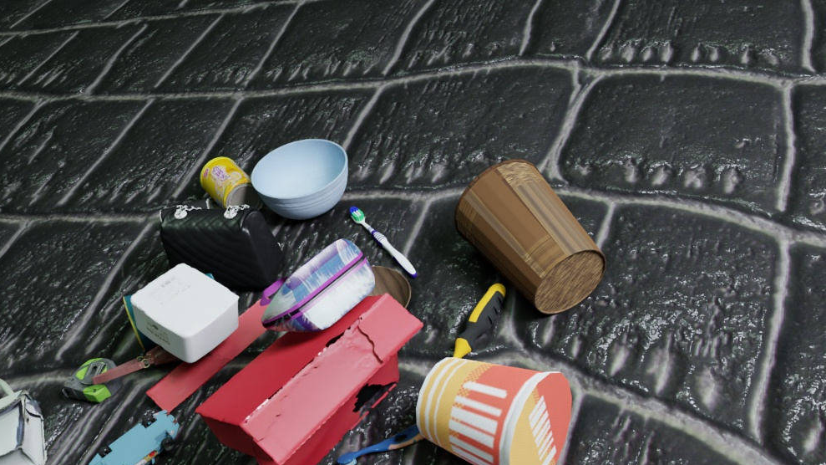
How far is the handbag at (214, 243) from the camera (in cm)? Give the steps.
Edges: (163, 246), (282, 250)
Actual size ≈ 17.0 cm
Size in the image = √((282 - 163)² + (250 - 246)²) = 119 px
Focal length ≈ 770 px
Distance from the camera = focal length × actual size / size in the image = 770 × 17.0 / 119 = 110.0 cm
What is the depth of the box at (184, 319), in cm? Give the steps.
Edges: (147, 284), (225, 339)
Actual size ≈ 12.2 cm
Size in the image = √((225 - 147)² + (339 - 284)²) = 95 px
Distance from the camera = focal length × actual size / size in the image = 770 × 12.2 / 95 = 98.9 cm
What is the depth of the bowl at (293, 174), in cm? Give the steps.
Edges: (250, 179), (347, 179)
Actual size ≈ 15.0 cm
Size in the image = 347 - 250 = 97 px
Distance from the camera = focal length × actual size / size in the image = 770 × 15.0 / 97 = 119.1 cm
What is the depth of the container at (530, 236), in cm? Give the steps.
Edges: (473, 179), (589, 294)
Actual size ≈ 20.5 cm
Size in the image = √((589 - 473)² + (294 - 179)²) = 163 px
Distance from the camera = focal length × actual size / size in the image = 770 × 20.5 / 163 = 96.8 cm
